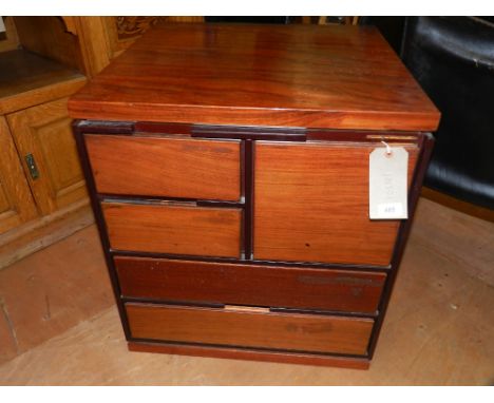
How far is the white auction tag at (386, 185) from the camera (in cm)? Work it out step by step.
Edges: (383, 140), (383, 220)
Real span ≈ 13.0 cm
Span in the image = 220 - 140 = 80 px
Focal length ≈ 420 px
Depth = focal length × real span / span in the image = 420 × 13.0 / 80 = 68.2 cm
